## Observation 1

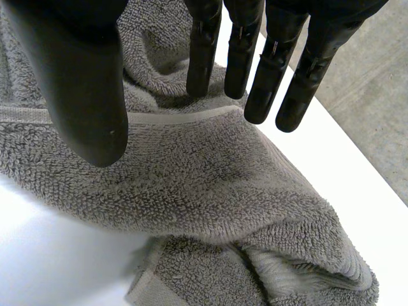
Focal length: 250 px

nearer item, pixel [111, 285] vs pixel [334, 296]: pixel [111, 285]
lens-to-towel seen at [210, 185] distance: 6.5in
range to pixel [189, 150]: 7.2in
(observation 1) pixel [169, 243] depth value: 6.7in
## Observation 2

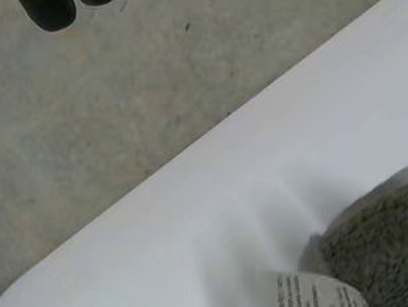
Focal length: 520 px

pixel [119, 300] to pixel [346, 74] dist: 9.8in
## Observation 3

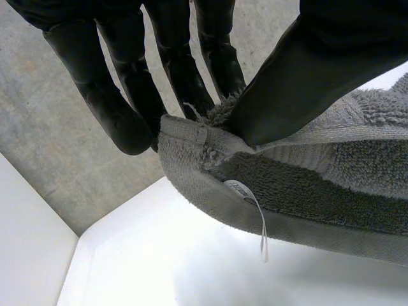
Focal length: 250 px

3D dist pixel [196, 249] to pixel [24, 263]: 13.0in
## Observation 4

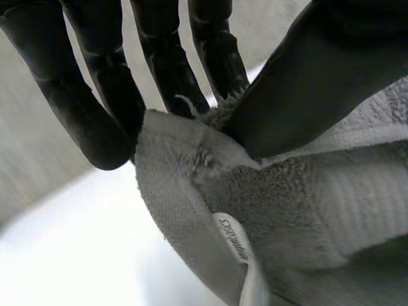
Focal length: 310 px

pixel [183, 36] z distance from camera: 25.0in
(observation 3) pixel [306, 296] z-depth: 8.7in
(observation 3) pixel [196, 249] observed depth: 14.1in
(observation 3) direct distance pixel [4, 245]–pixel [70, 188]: 9.6in
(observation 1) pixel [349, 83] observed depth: 24.3in
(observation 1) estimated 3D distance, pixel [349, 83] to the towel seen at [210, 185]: 24.0in
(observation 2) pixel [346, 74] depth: 16.5in
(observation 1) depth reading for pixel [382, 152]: 22.8in
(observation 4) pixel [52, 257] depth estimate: 16.7in
